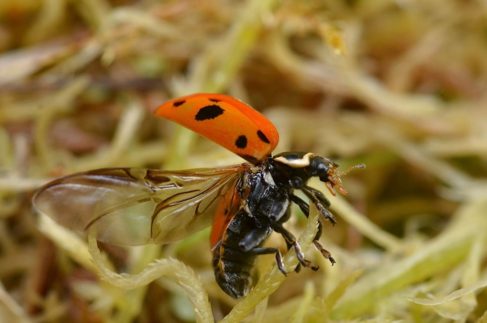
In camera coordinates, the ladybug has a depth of 0.03 meters.
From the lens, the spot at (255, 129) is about 0.03 meters away.
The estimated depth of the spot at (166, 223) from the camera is 0.03 meters.
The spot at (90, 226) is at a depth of 0.03 meters.
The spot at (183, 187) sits 0.03 meters from the camera.
